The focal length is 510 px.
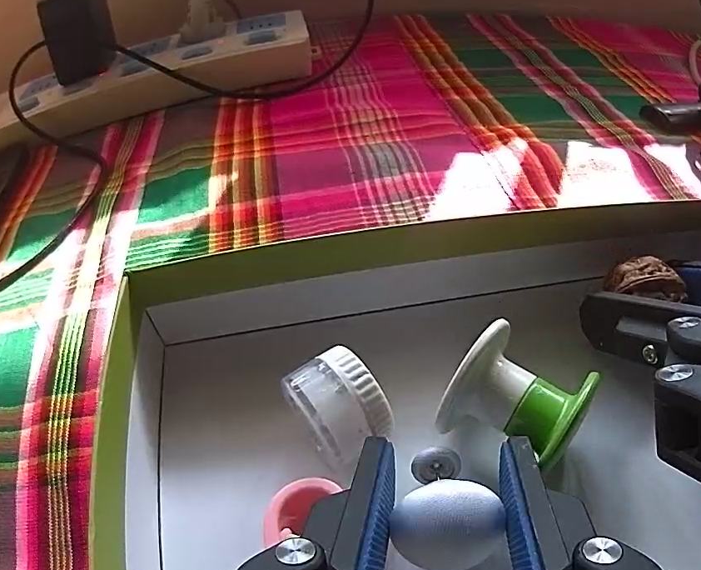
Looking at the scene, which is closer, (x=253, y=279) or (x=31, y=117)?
(x=253, y=279)

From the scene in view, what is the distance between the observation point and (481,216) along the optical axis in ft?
0.474

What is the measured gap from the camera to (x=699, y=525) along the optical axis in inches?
4.22

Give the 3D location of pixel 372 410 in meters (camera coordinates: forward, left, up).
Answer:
(0.119, -0.005, -0.030)

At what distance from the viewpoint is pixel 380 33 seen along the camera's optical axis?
35.9 centimetres

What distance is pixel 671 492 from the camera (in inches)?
4.55

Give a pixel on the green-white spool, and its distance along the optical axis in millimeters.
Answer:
[512,394], 115 millimeters

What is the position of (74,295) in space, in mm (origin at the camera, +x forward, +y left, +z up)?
(188, 114, -2)

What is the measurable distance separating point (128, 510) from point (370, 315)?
0.095 m

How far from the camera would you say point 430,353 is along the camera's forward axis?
15.5 cm

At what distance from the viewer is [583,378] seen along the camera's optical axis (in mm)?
144

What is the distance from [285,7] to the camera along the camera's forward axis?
37.9cm

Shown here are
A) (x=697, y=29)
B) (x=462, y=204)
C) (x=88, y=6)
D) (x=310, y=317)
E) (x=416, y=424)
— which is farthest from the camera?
(x=697, y=29)

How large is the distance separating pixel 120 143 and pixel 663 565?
12.50 inches

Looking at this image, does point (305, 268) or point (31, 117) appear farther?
point (31, 117)

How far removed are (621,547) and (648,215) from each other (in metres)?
0.121

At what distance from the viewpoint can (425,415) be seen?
0.141 m

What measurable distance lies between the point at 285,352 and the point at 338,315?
21 millimetres
